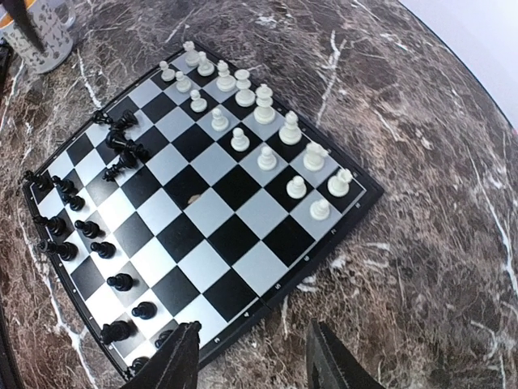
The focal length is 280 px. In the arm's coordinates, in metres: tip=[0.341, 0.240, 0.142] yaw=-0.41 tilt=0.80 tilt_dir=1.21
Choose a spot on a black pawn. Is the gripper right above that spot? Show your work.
Black pawn: pixel (144, 311)
Going straight down, the gripper lands at: (259, 314)
Gap right in the picture ≈ -0.092 m
Gap up in the picture ≈ -0.003 m
Picture right, in the arm's axes = (cos(yaw), sin(yaw)) = (cos(-0.41), sin(-0.41)) = (0.917, -0.399)
Picture up, in the arm's axes = (-sin(yaw), cos(yaw)) = (0.399, 0.917)
Move = gap right * picture right + gap up * picture up = -0.092 * (0.917, -0.399) + (-0.003) * (0.399, 0.917) = (-0.086, 0.034) m
Goal = tip + move = (0.341, 0.240) + (-0.086, 0.034) = (0.255, 0.274) m
Length of the move = sqrt((-0.086)^2 + 0.034^2) = 0.092 m
Lined up (within 0.02 m)? 0.092 >= 0.02, so no
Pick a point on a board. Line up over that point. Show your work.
Board: pixel (209, 234)
Going straight down, the gripper lands at: (259, 314)
Gap right in the picture ≈ -0.041 m
Gap up in the picture ≈ 0.064 m
Picture right, in the arm's axes = (cos(yaw), sin(yaw)) = (cos(-0.41), sin(-0.41)) = (0.917, -0.399)
Picture up, in the arm's axes = (-sin(yaw), cos(yaw)) = (0.399, 0.917)
Move = gap right * picture right + gap up * picture up = -0.041 * (0.917, -0.399) + 0.064 * (0.399, 0.917) = (-0.012, 0.075) m
Goal = tip + move = (0.341, 0.240) + (-0.012, 0.075) = (0.329, 0.315) m
Length of the move = sqrt((-0.012)^2 + 0.075^2) = 0.076 m
Lined up before moving (within 0.02 m)? 0.076 >= 0.02, so no
